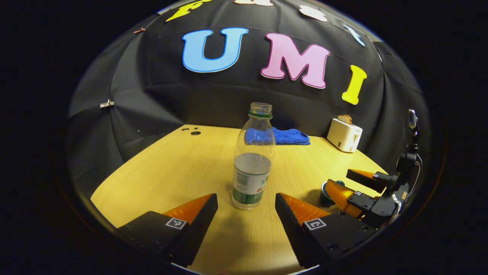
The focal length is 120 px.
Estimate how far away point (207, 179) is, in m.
0.29
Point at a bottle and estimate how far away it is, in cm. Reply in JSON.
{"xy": [254, 144], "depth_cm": 15.9}
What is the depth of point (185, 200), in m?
0.22
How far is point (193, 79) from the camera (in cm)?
48.8
